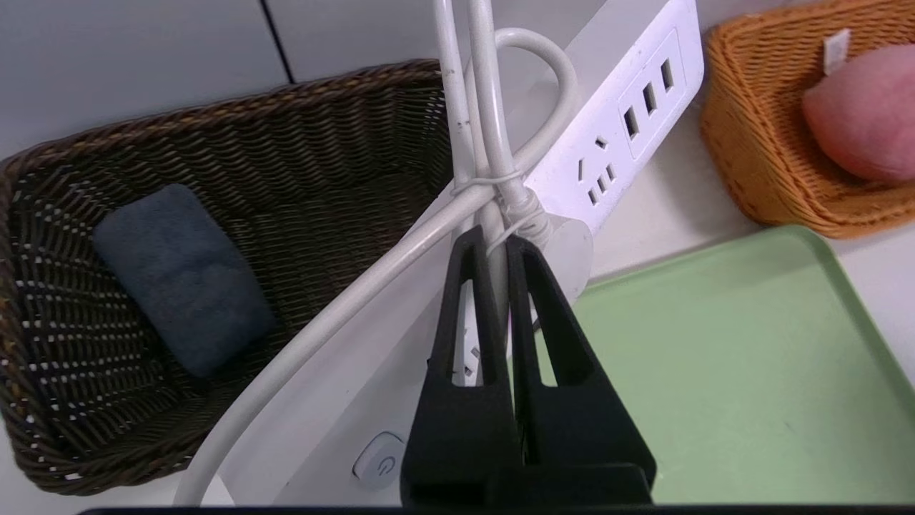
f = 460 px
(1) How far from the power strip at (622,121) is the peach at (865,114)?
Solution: 14.0 inches
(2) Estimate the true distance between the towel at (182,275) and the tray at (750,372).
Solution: 17.0 inches
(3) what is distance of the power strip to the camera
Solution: 8.1 inches
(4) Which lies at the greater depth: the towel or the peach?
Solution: the peach
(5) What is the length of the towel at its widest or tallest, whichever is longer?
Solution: 4.5 inches
